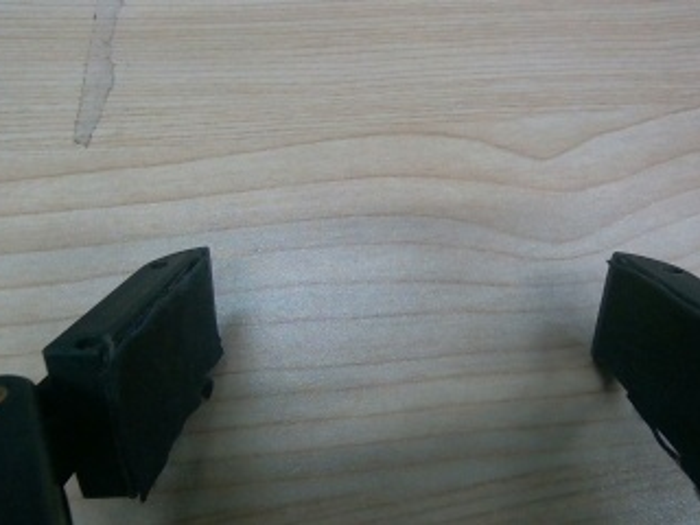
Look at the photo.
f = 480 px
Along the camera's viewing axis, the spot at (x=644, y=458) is 98 millimeters out.
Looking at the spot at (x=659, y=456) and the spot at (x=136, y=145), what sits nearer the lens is the spot at (x=659, y=456).
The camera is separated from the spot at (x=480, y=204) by 124 millimeters.
